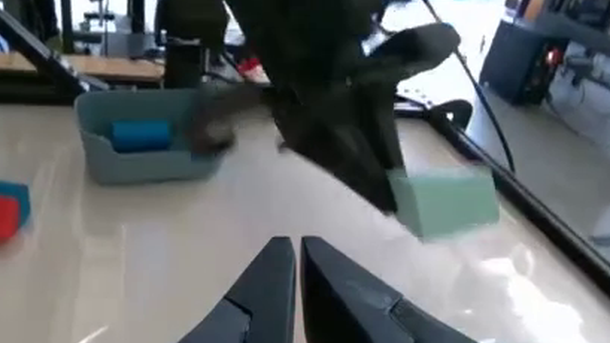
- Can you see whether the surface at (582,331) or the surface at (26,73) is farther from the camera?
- My answer is the surface at (26,73).
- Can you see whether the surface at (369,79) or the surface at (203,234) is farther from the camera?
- My answer is the surface at (203,234).
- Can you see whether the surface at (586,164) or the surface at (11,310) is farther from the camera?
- My answer is the surface at (586,164).
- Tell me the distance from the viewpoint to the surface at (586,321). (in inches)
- It's 17.1 inches away.
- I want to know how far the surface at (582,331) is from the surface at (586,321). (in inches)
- The distance is about 0.7 inches.
